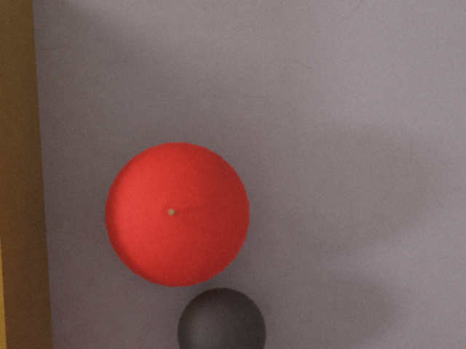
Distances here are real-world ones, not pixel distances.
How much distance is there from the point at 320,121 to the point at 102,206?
0.397 feet

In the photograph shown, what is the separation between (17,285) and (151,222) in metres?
0.07

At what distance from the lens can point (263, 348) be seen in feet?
1.11

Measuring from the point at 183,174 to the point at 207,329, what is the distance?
72 mm

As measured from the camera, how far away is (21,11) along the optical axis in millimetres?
355

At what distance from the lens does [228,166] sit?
33.1 cm

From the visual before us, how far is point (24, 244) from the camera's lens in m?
0.33

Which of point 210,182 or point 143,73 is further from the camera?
point 143,73

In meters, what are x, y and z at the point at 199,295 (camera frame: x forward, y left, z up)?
(0.342, 0.016, -0.058)

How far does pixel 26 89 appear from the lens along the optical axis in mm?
353

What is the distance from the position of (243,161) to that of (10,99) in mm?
120

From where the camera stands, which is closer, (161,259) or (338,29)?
(161,259)

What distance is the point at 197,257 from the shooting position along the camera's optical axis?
313 millimetres

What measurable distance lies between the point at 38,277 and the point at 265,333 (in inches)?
4.43

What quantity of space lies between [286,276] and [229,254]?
5.6cm

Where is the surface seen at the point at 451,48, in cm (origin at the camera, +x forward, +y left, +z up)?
(37.8, -11.5, 6.6)

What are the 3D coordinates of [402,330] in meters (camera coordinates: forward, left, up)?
(0.367, -0.086, -0.080)

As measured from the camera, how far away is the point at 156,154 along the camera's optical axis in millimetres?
322

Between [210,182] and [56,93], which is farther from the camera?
[56,93]

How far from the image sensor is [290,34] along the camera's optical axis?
378 millimetres

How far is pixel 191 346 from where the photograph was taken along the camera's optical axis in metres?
0.33
